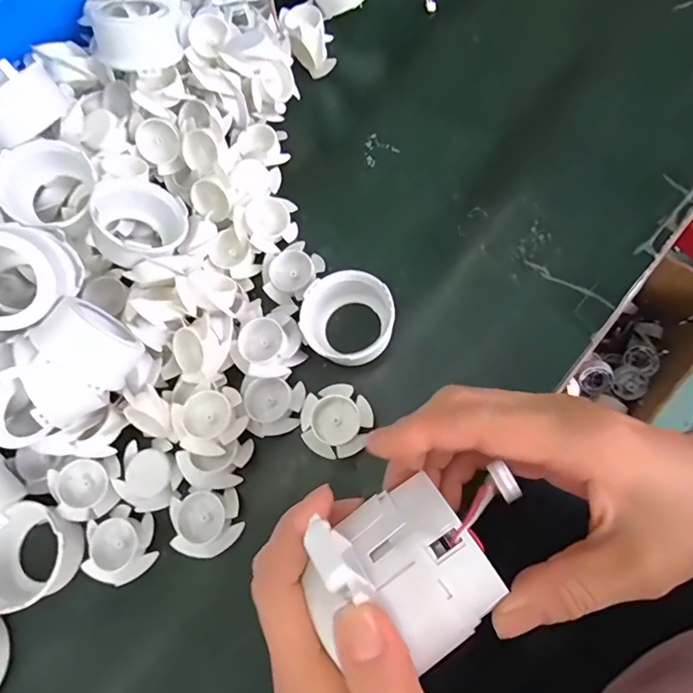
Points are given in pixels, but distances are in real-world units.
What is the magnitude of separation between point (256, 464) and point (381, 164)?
0.708 ft

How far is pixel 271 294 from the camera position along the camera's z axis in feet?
1.008

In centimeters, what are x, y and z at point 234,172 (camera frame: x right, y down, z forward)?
(-7.4, -11.5, 32.1)

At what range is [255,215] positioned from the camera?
31.4cm

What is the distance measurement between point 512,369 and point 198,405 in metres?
0.187

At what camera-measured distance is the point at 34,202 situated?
12.06 inches

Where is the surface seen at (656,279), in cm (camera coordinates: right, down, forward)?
(53.7, -11.6, 84.2)

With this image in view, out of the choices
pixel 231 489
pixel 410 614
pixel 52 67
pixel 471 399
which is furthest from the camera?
pixel 52 67

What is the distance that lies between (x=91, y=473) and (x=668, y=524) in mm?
291

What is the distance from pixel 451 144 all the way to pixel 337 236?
101 millimetres

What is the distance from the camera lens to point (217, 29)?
0.332 metres

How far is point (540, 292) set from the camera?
29.5 centimetres

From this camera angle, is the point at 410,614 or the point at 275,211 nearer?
the point at 410,614

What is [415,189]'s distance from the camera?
0.325 meters

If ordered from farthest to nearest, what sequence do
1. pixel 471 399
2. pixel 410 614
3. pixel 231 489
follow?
1. pixel 231 489
2. pixel 471 399
3. pixel 410 614

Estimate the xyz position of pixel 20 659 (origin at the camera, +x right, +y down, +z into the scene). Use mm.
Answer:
(-182, 175, 272)

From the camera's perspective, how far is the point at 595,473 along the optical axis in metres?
0.169

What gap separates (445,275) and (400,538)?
18.2 centimetres

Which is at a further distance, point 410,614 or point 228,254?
point 228,254

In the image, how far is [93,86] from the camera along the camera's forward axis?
0.334m

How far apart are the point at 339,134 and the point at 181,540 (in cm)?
28.6

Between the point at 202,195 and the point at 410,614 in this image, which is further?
the point at 202,195

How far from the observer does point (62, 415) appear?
9.86 inches
